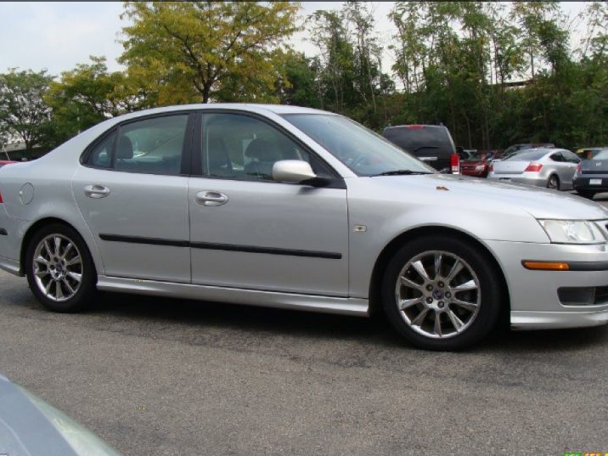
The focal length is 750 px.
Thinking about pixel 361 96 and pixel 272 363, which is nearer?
pixel 272 363

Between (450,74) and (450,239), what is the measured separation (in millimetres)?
33186

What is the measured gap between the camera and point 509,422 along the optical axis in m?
3.36

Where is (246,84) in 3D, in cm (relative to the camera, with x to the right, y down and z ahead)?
(-232, -581, 3050)

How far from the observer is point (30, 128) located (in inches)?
2324

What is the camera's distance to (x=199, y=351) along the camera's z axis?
467cm

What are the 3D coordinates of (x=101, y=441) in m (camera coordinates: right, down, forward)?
(-0.50, 0.53, 1.86)

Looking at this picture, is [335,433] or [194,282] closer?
[335,433]

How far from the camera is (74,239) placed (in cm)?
562

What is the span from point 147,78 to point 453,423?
91.7 ft

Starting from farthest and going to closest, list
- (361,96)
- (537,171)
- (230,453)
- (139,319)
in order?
(361,96), (537,171), (139,319), (230,453)

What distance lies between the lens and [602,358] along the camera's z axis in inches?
168

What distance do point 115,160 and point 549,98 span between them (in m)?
31.3

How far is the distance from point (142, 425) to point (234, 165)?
86.7 inches

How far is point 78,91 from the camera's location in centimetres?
4826

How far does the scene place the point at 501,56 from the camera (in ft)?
116

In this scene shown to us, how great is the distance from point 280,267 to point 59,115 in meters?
47.4

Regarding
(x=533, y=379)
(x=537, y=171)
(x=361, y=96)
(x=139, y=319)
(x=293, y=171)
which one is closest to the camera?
(x=533, y=379)

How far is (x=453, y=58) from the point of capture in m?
36.4

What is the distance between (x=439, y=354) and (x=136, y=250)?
2.28m

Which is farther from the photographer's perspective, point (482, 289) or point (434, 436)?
point (482, 289)

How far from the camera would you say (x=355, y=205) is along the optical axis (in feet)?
15.3

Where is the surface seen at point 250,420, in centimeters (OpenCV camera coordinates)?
(-25, 89, 346)
